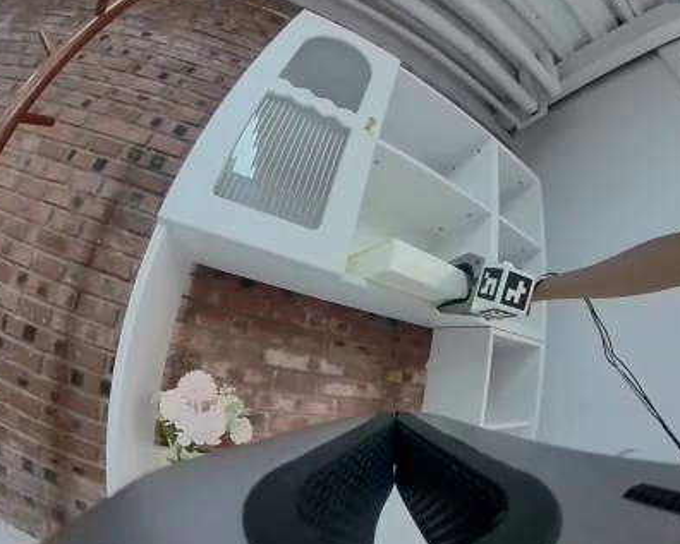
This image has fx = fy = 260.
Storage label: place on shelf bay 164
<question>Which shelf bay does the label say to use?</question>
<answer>Bay 164</answer>
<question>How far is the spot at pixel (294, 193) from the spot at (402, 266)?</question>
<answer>22.1 cm</answer>
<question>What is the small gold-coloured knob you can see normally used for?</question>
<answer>It is used for pulling a cabinet door open or pushing it shut.</answer>
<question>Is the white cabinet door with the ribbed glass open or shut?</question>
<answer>The cabinet door is shut.</answer>
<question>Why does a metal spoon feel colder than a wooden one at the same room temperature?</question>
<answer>Metal conducts heat away from your hand faster than wood does.</answer>
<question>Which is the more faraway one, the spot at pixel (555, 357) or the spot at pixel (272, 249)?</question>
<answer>the spot at pixel (555, 357)</answer>
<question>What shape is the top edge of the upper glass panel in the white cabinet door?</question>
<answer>Curved, like an arch</answer>
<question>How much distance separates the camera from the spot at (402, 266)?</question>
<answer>41.7 cm</answer>
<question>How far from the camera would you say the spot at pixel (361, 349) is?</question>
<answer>75.9 cm</answer>
